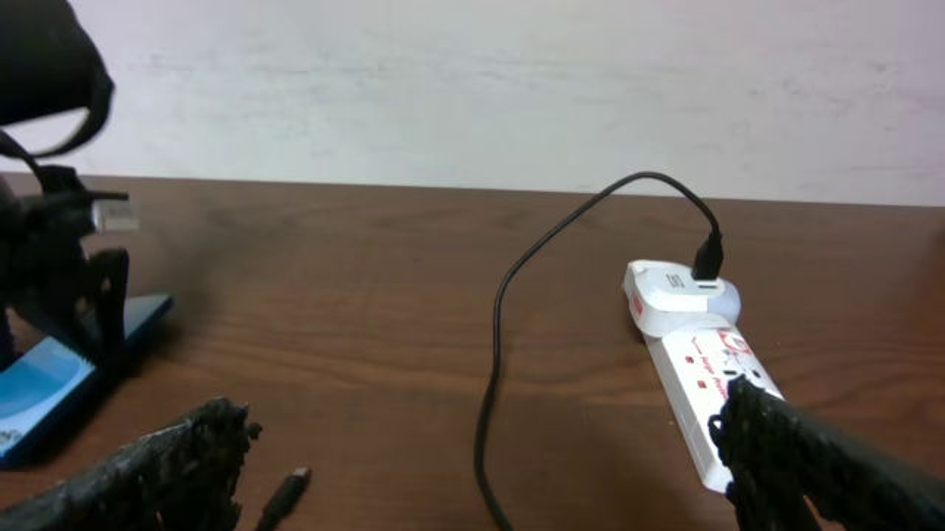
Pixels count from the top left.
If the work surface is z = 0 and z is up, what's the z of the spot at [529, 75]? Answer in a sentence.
Relative to the work surface, the height of the spot at [529, 75] is 13.3 cm.
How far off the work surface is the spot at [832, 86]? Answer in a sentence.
Measured up from the work surface, the spot at [832, 86] is at 12.7 cm.
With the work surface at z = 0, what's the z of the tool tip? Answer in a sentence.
To bring its tips level with the work surface, the hand must descend 16.0 cm.
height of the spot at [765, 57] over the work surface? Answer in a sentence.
Measured up from the work surface, the spot at [765, 57] is at 15.7 cm.
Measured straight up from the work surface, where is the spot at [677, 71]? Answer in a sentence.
Measured up from the work surface, the spot at [677, 71] is at 13.9 cm.
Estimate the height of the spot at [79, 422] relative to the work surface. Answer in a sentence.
Measured up from the work surface, the spot at [79, 422] is at 0.0 cm.
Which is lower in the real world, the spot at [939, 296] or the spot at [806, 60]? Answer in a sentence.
The one that's lower is the spot at [939, 296].
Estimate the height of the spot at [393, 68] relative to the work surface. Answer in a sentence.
Measured up from the work surface, the spot at [393, 68] is at 14.1 cm.
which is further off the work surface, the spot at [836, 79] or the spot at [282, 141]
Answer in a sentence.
Of the spot at [836, 79] and the spot at [282, 141], the spot at [836, 79] is higher.
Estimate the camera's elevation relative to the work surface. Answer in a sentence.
The camera is 24.0 cm above the work surface.
